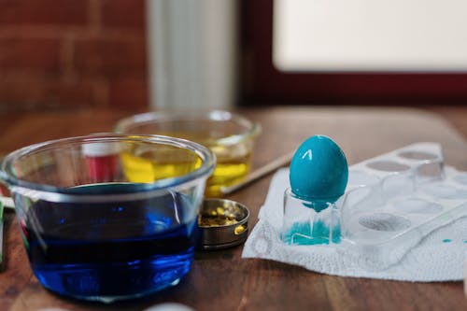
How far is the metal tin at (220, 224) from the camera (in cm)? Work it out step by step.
Edge pixels: (197, 224), (248, 224)
Real size: about 5.3 cm
Apparent size = 248 - 197 = 51 px
Focal length: about 640 px
Distance = focal length * real size / apparent size = 640 * 5.3 / 51 = 66.5 cm
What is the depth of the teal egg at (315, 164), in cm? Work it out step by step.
Edge pixels: (318, 134), (318, 201)
Real size: about 6.5 cm
Apparent size = 201 - 134 = 67 px
Distance = focal length * real size / apparent size = 640 * 6.5 / 67 = 62.1 cm
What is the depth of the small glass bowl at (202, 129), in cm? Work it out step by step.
Edge pixels: (138, 113), (238, 182)
Real size: about 18.1 cm
Apparent size = sqrt((238 - 138)^2 + (182 - 113)^2) = 121 px
Distance = focal length * real size / apparent size = 640 * 18.1 / 121 = 95.7 cm
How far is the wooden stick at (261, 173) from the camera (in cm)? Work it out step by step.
Edge pixels: (220, 193), (292, 156)
Real size: about 11.2 cm
Apparent size = sqrt((292 - 220)^2 + (193 - 156)^2) = 81 px
Distance = focal length * real size / apparent size = 640 * 11.2 / 81 = 88.5 cm
